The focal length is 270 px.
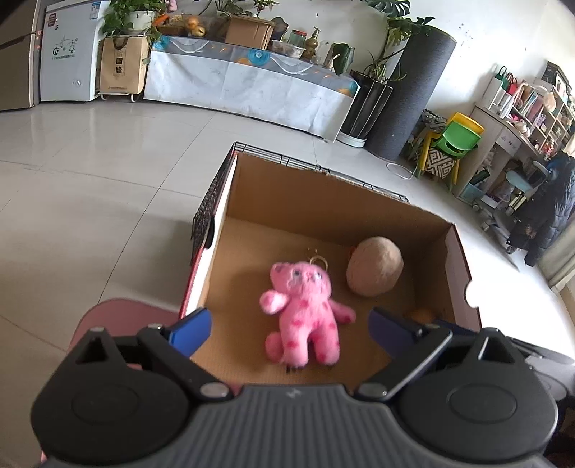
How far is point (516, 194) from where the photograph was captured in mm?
1571

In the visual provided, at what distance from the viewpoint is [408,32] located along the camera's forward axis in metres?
1.10

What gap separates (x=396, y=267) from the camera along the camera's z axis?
0.33 m

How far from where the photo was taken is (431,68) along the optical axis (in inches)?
45.46

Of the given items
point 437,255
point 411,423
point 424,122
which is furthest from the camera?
point 424,122

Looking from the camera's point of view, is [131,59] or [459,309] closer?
[459,309]

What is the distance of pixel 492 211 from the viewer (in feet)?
5.35

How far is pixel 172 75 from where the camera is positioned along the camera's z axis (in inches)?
45.59

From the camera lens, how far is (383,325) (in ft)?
0.41

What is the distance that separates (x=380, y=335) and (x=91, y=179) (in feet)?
3.28

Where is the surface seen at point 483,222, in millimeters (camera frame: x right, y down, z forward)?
(1418, -191, 1619)

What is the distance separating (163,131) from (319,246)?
105.9 centimetres

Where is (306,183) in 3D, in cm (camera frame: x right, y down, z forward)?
(1.5, -7.7, 31.4)

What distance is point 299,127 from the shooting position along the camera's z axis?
4.800ft

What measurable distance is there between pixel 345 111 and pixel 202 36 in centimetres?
93.6

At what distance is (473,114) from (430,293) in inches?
79.20

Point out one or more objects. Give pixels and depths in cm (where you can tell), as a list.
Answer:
- key ring [306, 310]
- black wire cage panel [208, 209]
- tan round plush [376, 266]: 32.4 cm
- open cardboard box [252, 202]: 34.6 cm
- orange ball [422, 315]: 31.5 cm
